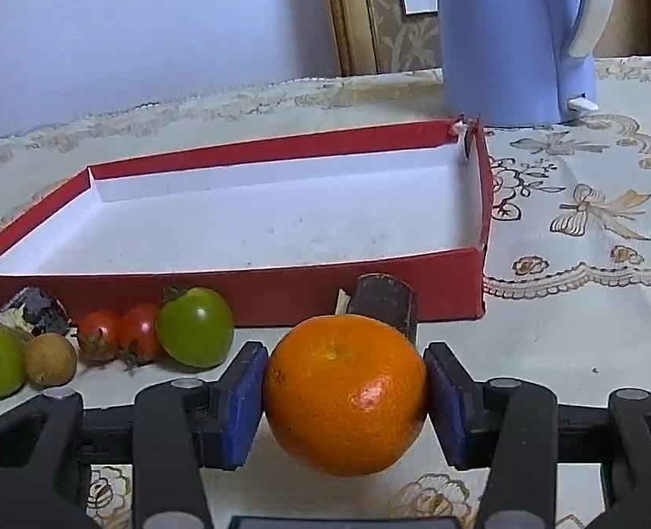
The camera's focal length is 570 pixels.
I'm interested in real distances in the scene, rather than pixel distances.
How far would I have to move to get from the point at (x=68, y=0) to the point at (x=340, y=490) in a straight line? Approx. 45.3 in.
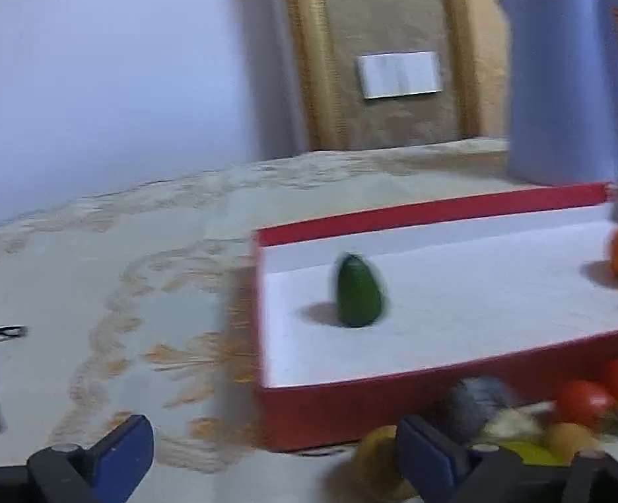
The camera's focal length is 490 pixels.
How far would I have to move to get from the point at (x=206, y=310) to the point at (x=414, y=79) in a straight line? Approx. 32.5 in.
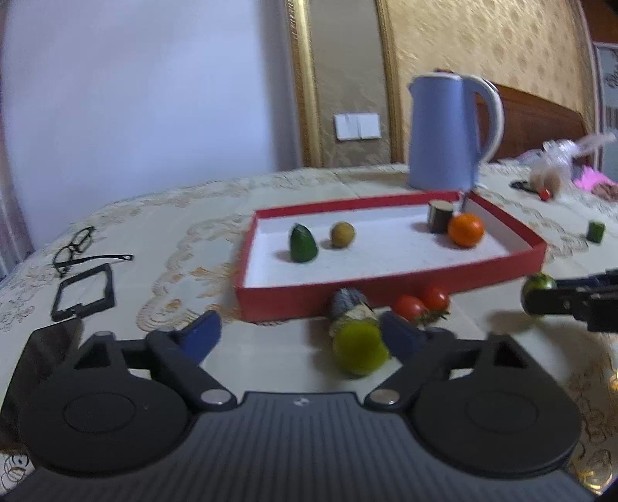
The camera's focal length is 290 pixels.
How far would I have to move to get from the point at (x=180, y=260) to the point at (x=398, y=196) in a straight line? Approx. 12.0 in.
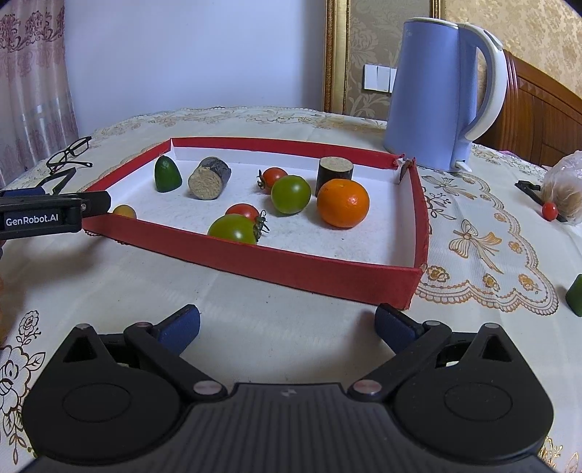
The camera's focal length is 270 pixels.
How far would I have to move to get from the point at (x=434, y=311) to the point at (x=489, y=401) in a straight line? Approx. 4.9 in.
